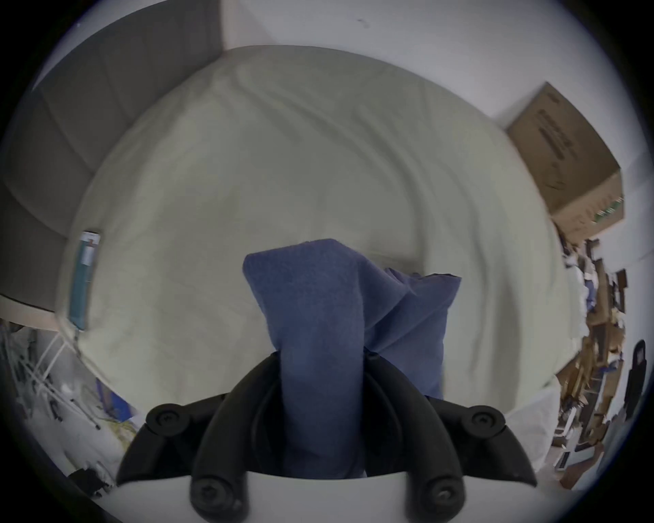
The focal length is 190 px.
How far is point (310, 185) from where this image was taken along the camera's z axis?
0.239 m

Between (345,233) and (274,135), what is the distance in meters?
0.203

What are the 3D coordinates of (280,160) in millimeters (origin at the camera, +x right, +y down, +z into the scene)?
(-66, -144, 245)

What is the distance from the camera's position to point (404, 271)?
0.224 metres

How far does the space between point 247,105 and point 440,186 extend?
39.8cm

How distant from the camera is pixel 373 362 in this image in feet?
0.282

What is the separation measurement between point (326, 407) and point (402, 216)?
24.2cm

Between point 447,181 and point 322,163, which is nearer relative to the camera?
point 322,163

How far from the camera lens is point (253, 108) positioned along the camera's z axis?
0.276m

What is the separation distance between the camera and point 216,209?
0.211 m

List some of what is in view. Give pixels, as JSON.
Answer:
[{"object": "shirt", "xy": [318, 317]}]

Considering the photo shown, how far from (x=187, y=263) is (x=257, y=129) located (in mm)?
239

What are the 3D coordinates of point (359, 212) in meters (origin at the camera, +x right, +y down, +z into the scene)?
(0.040, -0.062, 0.238)

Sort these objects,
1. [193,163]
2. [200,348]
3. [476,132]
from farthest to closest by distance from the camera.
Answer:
1. [476,132]
2. [193,163]
3. [200,348]

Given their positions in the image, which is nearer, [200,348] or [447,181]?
[200,348]

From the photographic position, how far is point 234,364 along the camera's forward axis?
6.63 inches

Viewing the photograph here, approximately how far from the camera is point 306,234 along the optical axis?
0.219m

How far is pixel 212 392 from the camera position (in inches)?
6.07
